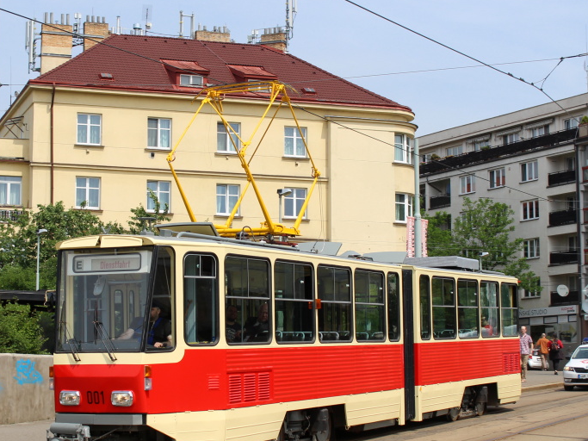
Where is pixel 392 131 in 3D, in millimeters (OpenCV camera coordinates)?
(4886, -4441, 49592)

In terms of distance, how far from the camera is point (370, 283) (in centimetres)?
1548

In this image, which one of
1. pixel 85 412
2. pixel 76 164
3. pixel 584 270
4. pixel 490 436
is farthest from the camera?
pixel 584 270

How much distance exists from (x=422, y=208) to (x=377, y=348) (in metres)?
60.4

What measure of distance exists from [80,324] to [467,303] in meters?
9.15

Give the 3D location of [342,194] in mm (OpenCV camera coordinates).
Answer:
(2327, -1269, 47953)

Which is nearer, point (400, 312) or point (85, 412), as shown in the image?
point (85, 412)

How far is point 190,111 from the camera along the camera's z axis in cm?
4651

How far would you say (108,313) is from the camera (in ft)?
37.8

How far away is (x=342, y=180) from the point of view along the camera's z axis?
158ft

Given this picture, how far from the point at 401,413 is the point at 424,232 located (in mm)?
21757

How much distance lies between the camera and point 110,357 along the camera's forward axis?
11.2 m

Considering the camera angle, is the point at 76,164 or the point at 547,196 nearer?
the point at 76,164

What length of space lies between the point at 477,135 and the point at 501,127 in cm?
266

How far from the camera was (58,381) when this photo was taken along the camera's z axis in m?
11.6

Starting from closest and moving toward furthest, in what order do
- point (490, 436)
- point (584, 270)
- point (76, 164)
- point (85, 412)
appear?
1. point (85, 412)
2. point (490, 436)
3. point (76, 164)
4. point (584, 270)

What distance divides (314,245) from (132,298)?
4232mm

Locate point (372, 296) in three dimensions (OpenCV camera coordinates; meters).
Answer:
(1.23, 1.19, 15.52)

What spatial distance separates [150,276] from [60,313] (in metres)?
1.38

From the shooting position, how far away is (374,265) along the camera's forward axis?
617 inches

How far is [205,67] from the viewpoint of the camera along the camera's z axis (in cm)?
4921

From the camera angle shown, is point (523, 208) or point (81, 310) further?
point (523, 208)

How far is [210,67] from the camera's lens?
49.5 meters
